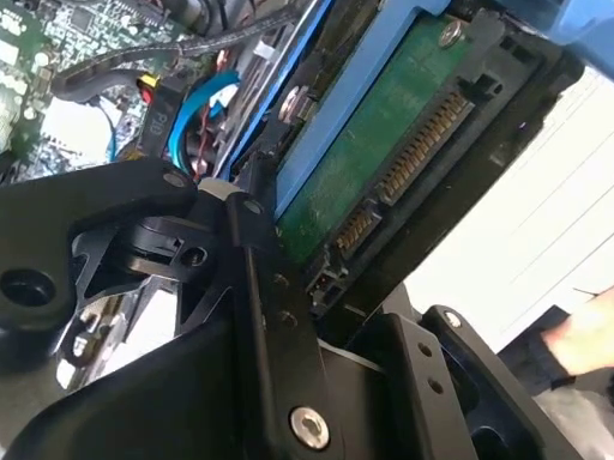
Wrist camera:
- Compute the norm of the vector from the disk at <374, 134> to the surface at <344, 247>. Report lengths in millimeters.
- 27 millimetres.
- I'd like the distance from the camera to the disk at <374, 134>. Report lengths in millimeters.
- 110 millimetres.
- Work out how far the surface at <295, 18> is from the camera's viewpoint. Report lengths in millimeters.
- 197 millimetres.
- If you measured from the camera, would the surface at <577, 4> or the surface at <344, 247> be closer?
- The surface at <577, 4>.
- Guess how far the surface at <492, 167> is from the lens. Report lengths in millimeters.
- 94 millimetres.
